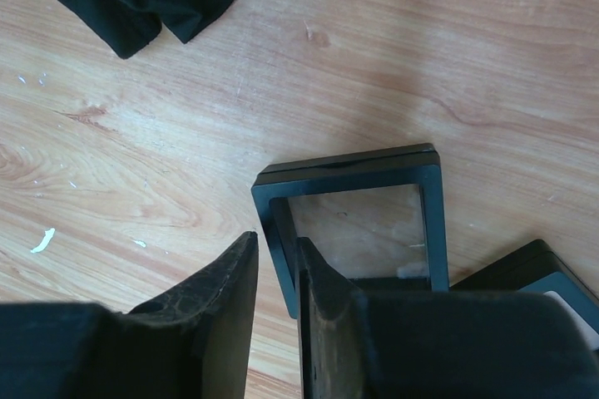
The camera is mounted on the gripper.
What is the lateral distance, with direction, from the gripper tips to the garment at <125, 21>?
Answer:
51 mm to the left, more or less.
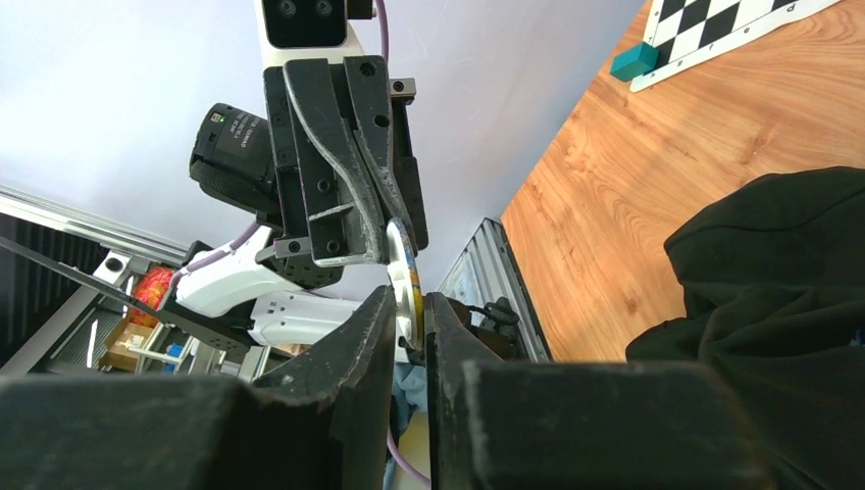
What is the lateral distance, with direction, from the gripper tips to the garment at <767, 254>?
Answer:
210 mm to the right, more or less.
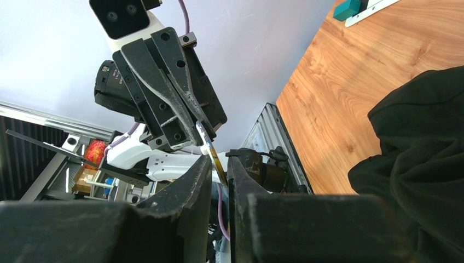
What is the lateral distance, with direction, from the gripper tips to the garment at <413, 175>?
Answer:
127 mm to the right, more or less.
